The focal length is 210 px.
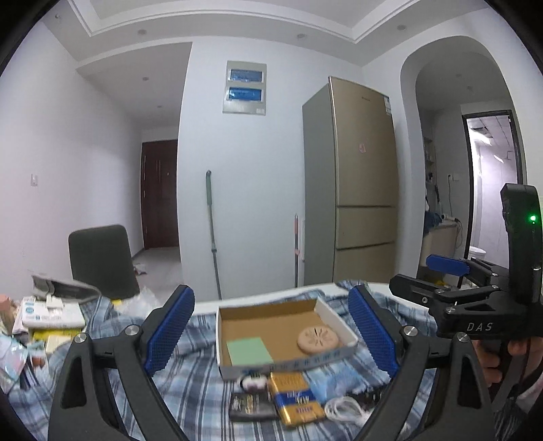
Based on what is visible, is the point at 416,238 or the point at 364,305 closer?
the point at 364,305

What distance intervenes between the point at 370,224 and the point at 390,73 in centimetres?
145.6

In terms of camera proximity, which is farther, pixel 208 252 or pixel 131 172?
pixel 131 172

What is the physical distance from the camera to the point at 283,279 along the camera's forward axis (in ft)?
5.421

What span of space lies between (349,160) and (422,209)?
3.077ft

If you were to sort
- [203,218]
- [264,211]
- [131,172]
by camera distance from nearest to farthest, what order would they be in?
[203,218] → [264,211] → [131,172]

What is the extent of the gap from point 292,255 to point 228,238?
1.701 feet

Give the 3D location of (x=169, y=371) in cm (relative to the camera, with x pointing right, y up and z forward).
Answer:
(-17.3, -24.2, 26.1)

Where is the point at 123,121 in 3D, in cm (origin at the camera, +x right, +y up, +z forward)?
(-234.0, 169.2, 235.1)

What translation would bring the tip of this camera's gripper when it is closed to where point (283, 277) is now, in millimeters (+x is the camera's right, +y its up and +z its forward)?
(97, -356, 1517)

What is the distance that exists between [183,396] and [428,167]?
2896 mm

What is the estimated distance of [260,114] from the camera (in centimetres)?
141.4

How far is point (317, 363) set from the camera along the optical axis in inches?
11.54

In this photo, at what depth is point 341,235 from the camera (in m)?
1.168

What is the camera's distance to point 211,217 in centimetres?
142.0

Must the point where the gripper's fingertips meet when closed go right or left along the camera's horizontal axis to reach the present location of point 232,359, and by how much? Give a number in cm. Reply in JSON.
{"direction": "left", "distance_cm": 6.7}

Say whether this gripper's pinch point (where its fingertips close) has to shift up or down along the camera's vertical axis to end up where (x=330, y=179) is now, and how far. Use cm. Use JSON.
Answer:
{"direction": "up", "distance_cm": 33.1}

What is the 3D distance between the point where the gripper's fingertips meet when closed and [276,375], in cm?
20.6

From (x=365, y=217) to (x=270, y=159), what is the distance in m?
0.794

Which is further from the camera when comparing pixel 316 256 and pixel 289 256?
pixel 289 256

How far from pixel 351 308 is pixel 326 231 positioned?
122.4 cm

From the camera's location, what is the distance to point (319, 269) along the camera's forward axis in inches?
55.82

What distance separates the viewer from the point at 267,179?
1509 millimetres

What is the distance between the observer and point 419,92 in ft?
5.422

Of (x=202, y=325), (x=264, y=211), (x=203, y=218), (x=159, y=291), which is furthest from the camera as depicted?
(x=159, y=291)

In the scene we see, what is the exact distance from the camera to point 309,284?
5.222ft

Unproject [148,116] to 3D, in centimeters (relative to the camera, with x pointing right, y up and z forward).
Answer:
(-213.4, 195.2, 278.3)
